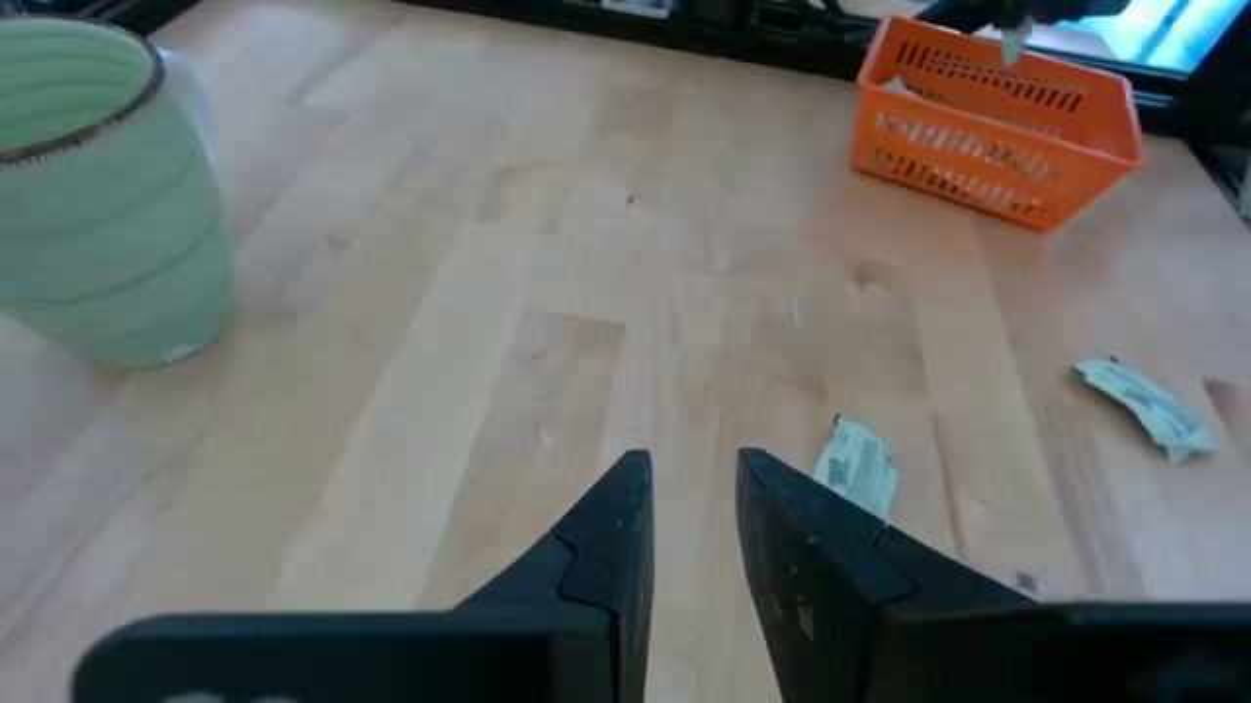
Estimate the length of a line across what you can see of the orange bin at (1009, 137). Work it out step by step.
Physical size: about 14.4 cm
Edge pixels: (860, 91), (1135, 168)
Size in pixels = sqrt((1135 - 860)^2 + (168 - 91)^2) = 286 px
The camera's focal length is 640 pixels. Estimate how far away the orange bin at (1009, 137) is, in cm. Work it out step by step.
Depth = focal length * physical size / size in pixels = 640 * 14.4 / 286 = 32.2 cm
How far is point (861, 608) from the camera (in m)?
0.061
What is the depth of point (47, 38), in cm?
21.2
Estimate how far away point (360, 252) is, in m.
0.304
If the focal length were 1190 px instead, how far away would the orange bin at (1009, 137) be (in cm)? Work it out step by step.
Depth = focal length * physical size / size in pixels = 1190 * 14.4 / 286 = 59.9 cm
